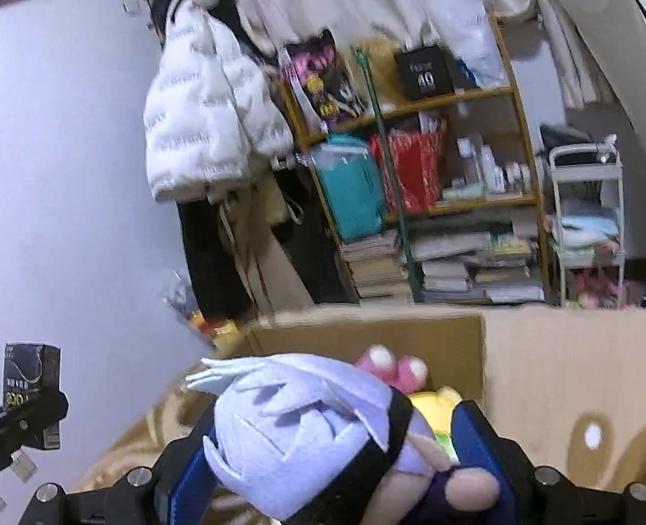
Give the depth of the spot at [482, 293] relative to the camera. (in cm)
106.4 cm or so.

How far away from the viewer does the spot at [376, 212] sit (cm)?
That's 109.9 cm.

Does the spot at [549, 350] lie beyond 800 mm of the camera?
no

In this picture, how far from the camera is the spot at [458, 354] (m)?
0.292 m.

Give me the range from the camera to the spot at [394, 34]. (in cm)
Estimated at 100.7 cm.

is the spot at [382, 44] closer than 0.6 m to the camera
no

